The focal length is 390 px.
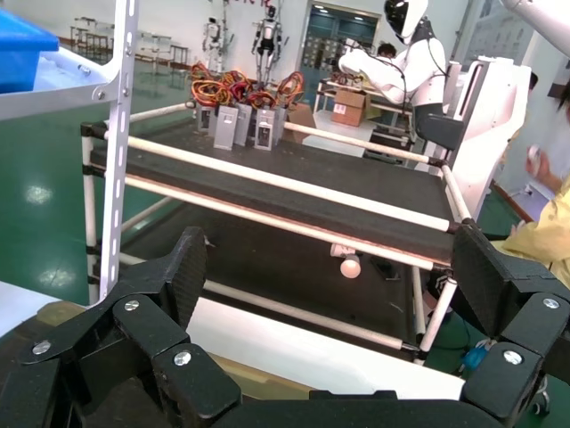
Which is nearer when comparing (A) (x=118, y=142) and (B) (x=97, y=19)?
(A) (x=118, y=142)

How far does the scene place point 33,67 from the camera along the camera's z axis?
39.6 cm

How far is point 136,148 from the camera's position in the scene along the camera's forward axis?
3.591 ft

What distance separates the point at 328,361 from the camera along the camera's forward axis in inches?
25.16

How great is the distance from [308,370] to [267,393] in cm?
11.0

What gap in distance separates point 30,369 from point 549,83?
165.26 inches

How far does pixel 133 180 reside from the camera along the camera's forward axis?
1028 mm

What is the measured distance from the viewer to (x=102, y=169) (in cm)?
109.5

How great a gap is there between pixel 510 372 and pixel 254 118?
4.539 ft

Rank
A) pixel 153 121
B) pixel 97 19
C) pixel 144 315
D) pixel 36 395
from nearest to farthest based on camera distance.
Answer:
pixel 36 395, pixel 144 315, pixel 153 121, pixel 97 19

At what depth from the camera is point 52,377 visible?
8.5 cm

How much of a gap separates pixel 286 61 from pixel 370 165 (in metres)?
4.300

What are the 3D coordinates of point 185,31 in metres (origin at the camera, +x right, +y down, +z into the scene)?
(-1.309, -2.418, 5.228)

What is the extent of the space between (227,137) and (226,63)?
4.507 metres

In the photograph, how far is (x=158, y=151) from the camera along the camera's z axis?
3.418ft

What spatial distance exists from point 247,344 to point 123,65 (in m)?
0.442

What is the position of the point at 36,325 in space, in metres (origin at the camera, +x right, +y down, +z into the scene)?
(-0.282, 0.128, 0.454)

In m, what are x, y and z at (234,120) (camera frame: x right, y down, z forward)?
(-0.167, -0.313, 1.321)

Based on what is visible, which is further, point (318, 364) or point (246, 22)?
point (246, 22)

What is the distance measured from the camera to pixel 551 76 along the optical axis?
10.780 ft

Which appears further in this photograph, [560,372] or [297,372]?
[297,372]

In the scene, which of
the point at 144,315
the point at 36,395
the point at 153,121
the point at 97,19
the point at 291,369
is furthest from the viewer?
the point at 97,19

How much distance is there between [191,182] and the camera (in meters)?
1.006
